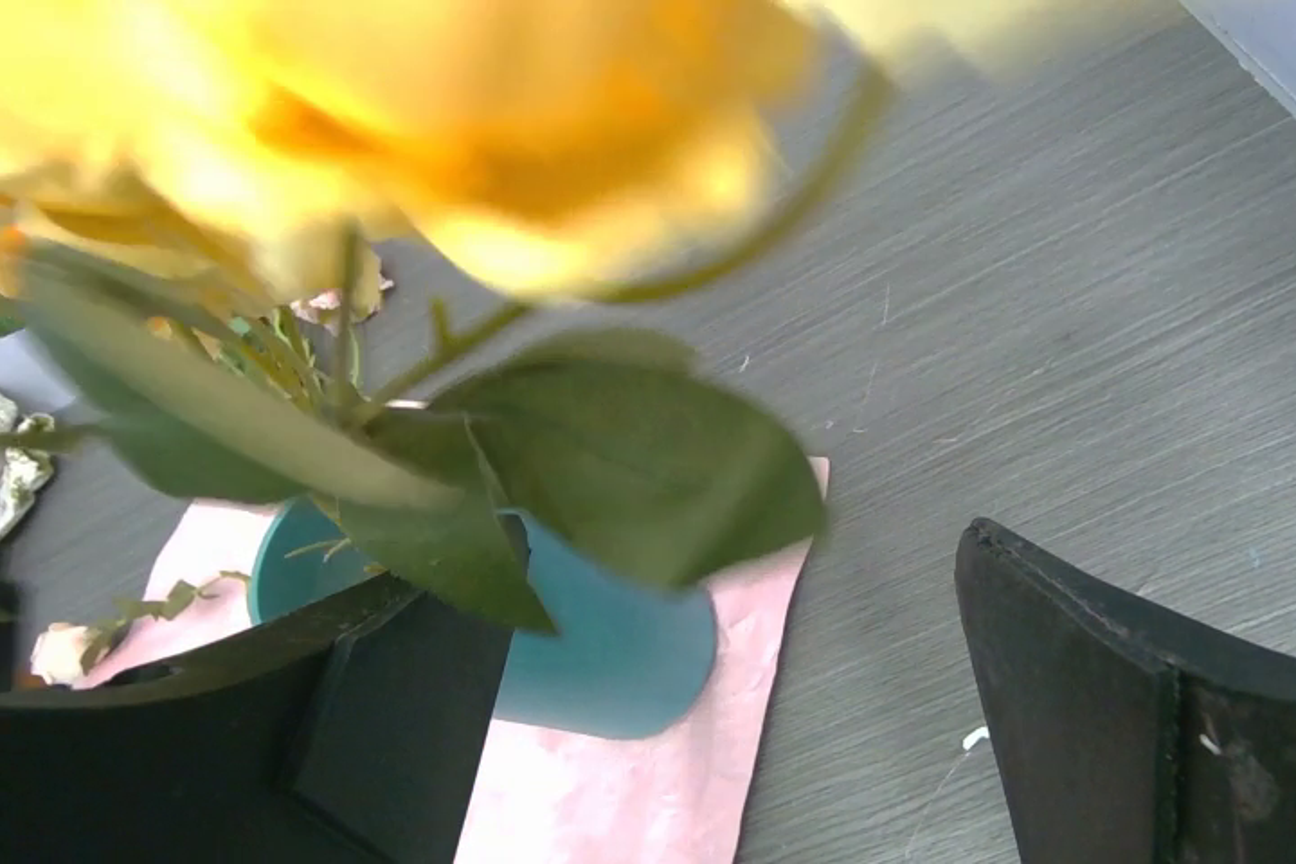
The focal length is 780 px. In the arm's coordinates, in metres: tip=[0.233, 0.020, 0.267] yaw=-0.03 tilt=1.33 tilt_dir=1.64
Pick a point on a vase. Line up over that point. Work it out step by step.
Vase: at (603, 679)
Going straight down, the gripper lands at: (945, 693)
Gap right in the image ≈ -0.126 m
Gap up in the image ≈ 0.000 m
Image right, in the arm's axes = (cos(yaw), sin(yaw)) = (cos(-0.03), sin(-0.03)) = (1.000, -0.030)
Image up, in the arm's axes = (-sin(yaw), cos(yaw)) = (0.030, 1.000)
Move = gap right · image right + gap up · image up = -0.126 · (1.000, -0.030) + 0.000 · (0.030, 1.000) = (-0.126, 0.004) m
New position = tip + move = (0.233, 0.020) + (-0.126, 0.004) = (0.107, 0.024) m
Length of the move = √((-0.126)² + 0.004²) = 0.126 m
Already lined up (within 0.02 m)? 0.126 ≥ 0.02, so no
